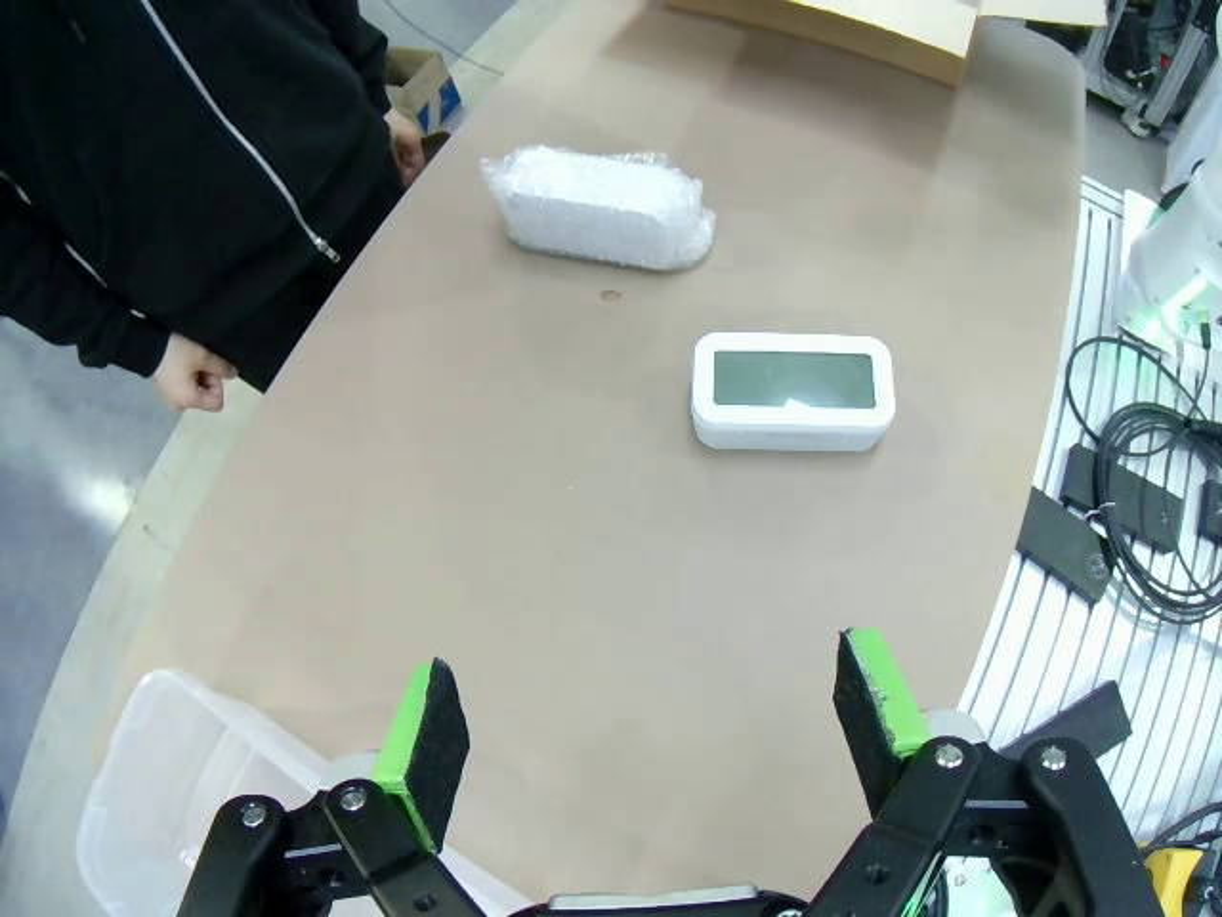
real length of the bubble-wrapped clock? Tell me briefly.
The maximum extent of the bubble-wrapped clock is roughly 17.2 cm.
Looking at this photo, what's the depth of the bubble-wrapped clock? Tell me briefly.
The range from the camera to the bubble-wrapped clock is 48.3 cm.
